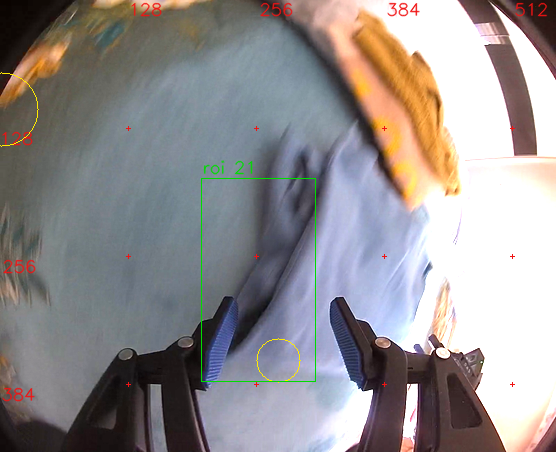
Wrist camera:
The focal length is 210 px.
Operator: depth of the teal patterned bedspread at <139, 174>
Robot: about 99 mm
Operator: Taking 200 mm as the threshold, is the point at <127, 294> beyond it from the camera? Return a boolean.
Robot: false
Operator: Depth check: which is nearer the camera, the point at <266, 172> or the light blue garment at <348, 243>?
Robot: the point at <266, 172>
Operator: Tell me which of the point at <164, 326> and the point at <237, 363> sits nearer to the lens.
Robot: the point at <164, 326>
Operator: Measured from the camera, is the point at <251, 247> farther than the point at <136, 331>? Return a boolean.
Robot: true
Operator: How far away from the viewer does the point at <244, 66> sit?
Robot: about 127 mm
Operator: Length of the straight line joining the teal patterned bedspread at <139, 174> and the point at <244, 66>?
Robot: about 117 mm
